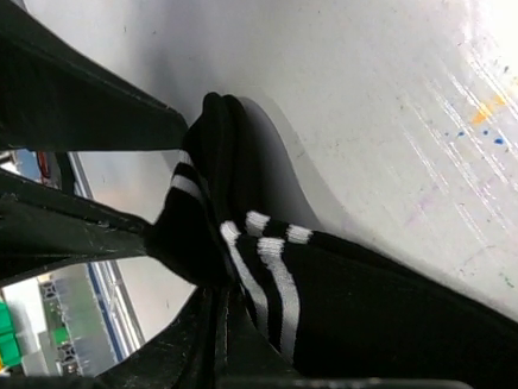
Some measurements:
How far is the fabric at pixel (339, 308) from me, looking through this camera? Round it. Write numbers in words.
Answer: Ten centimetres.
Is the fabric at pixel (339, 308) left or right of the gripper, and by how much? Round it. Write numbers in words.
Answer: Three centimetres right.
